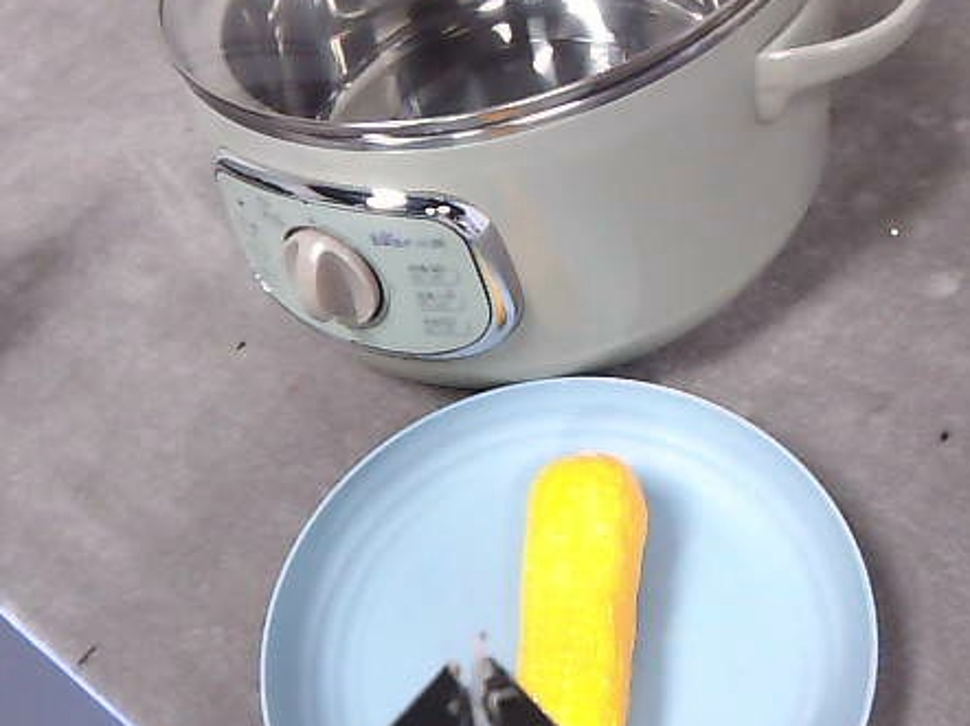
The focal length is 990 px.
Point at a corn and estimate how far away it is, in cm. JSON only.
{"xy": [584, 527], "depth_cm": 32.5}
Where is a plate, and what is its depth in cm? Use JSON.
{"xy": [756, 610], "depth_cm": 33.0}
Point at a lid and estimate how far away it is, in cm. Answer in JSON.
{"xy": [371, 60], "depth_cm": 45.8}
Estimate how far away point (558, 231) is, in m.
0.324
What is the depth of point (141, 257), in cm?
51.1
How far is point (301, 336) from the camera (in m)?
0.455
